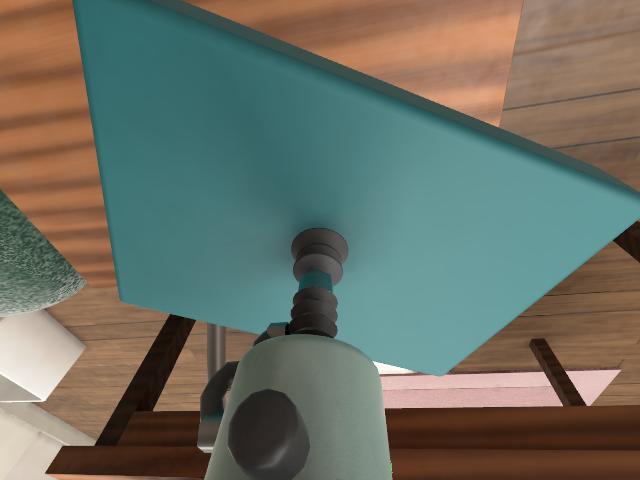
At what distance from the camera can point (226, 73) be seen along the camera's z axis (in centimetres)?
8.5

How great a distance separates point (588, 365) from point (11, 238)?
250.7 centimetres

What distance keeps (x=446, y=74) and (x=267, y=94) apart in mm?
331

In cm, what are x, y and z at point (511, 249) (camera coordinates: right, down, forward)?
(7.9, 0.4, 11.9)

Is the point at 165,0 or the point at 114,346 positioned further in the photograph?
the point at 114,346

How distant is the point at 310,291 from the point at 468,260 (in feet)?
0.239

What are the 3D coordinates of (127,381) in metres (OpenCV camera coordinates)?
(-1.366, 1.004, 2.043)

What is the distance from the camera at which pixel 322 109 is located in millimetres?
90

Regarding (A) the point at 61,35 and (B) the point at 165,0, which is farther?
(A) the point at 61,35

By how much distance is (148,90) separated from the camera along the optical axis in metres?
0.089

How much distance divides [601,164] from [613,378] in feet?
4.758

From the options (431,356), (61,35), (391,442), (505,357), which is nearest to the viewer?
(431,356)

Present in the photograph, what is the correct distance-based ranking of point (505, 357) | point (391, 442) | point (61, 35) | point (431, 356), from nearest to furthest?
point (431, 356) → point (61, 35) → point (391, 442) → point (505, 357)

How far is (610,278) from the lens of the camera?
120.1 centimetres

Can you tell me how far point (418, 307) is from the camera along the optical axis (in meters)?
0.144

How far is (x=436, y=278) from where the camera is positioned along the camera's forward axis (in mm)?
131

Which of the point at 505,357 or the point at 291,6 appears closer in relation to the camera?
the point at 291,6

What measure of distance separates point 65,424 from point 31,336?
1.820 meters

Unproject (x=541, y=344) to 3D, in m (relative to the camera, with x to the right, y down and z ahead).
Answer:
(1.112, 0.525, 1.445)

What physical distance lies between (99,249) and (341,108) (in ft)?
2.027

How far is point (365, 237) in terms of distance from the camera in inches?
4.70

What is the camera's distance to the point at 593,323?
137.9 cm

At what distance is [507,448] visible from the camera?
1.704ft
